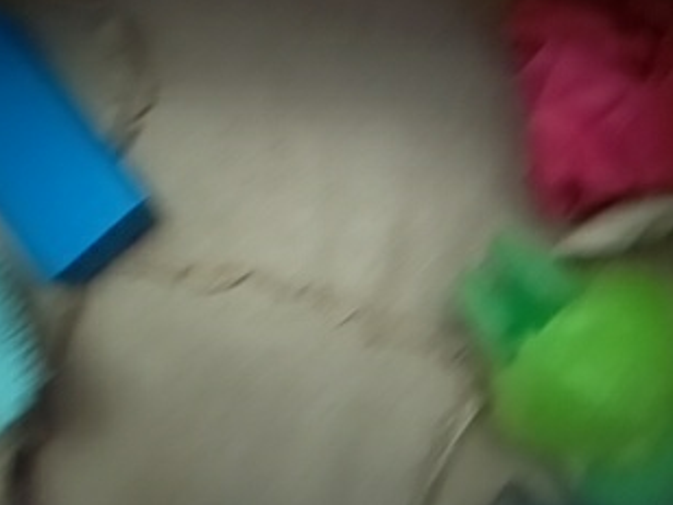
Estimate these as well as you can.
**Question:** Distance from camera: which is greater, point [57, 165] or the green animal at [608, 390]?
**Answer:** Point [57, 165]

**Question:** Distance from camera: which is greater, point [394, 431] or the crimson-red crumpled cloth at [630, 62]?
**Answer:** Point [394, 431]

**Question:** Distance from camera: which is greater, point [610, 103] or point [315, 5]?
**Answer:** Point [315, 5]

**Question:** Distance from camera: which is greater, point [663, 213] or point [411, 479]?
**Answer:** Point [411, 479]

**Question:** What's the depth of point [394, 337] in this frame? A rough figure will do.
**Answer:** 188mm

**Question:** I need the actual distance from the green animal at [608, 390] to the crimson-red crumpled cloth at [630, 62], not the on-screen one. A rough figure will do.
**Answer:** 65mm

